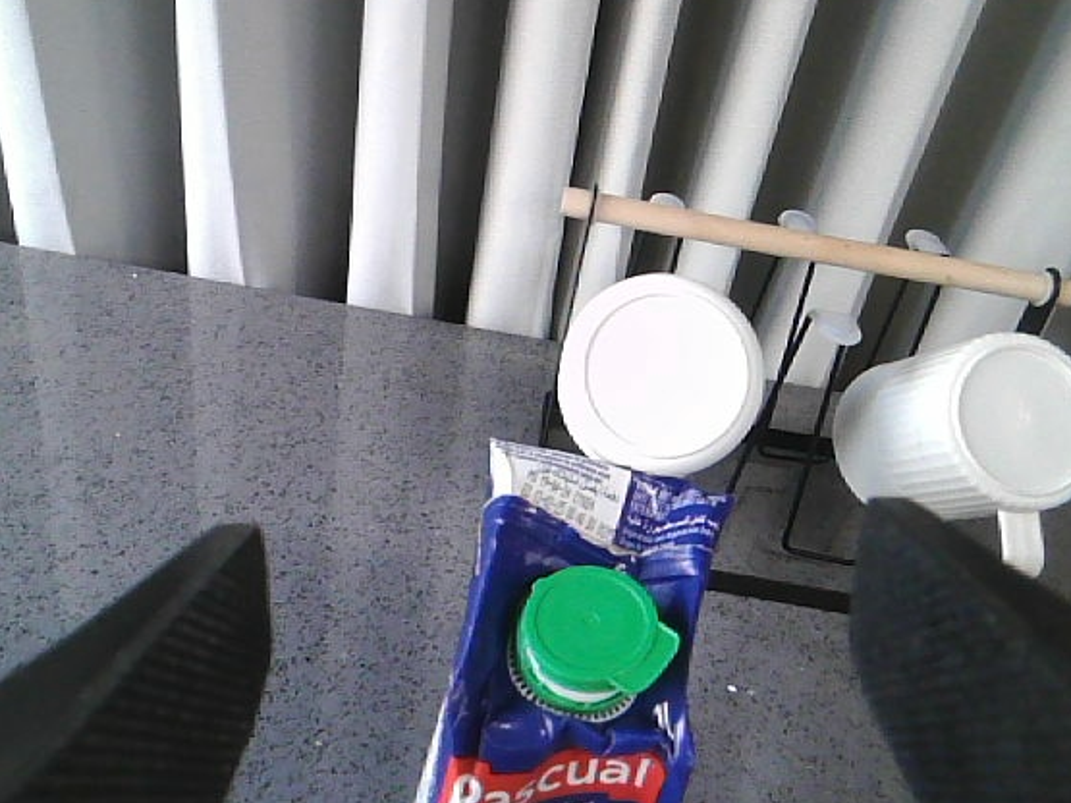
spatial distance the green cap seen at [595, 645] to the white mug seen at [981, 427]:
0.249m
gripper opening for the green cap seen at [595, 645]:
0.034m
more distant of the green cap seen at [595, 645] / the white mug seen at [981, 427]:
The white mug
